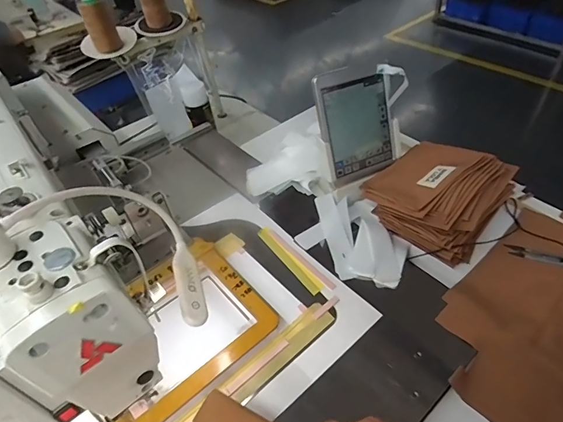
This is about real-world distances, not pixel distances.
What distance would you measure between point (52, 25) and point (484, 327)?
2158mm

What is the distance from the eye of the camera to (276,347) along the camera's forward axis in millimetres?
556

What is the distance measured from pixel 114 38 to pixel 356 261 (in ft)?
2.36

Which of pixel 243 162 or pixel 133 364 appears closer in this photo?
pixel 133 364

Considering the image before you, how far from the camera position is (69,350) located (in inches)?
13.50

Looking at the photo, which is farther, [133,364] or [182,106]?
[182,106]

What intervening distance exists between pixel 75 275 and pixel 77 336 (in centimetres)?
5.1

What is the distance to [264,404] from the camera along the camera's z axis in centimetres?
50.5

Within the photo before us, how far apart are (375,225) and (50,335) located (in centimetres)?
50.7

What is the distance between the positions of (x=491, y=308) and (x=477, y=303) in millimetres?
20

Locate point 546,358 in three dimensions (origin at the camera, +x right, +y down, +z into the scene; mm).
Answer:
(357, 199, 507)

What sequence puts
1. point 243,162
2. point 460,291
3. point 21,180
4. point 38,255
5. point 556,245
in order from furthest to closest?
point 243,162 → point 556,245 → point 460,291 → point 21,180 → point 38,255

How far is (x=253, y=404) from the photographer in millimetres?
505

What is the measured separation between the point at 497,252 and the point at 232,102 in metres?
0.89

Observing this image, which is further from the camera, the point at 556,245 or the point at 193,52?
the point at 193,52

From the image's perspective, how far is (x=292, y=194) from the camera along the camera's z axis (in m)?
0.78

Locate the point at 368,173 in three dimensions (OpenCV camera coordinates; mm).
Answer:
(169, -73, 749)

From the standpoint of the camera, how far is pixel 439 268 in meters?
0.65

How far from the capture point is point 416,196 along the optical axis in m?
0.66

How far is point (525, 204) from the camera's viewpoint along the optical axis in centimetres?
69.9

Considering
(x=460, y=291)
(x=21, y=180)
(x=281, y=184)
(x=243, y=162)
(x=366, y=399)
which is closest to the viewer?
(x=21, y=180)

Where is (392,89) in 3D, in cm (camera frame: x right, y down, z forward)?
(20.1, -21.9, 70.0)

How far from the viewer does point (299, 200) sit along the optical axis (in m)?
0.76
